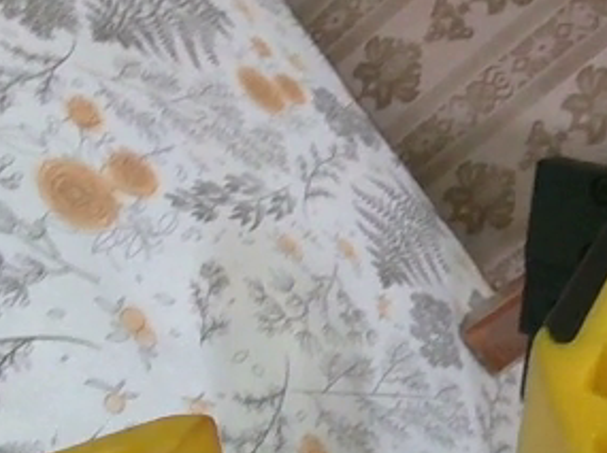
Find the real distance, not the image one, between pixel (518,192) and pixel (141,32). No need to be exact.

approximately 0.35 metres

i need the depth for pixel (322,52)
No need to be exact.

approximately 0.77 metres

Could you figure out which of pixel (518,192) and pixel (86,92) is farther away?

pixel (518,192)

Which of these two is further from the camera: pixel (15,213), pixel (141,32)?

pixel (141,32)

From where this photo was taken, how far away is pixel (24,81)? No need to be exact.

approximately 0.42 metres

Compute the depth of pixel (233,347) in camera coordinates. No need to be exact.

approximately 0.41 metres

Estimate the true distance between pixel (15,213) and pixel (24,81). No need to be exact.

approximately 0.08 metres

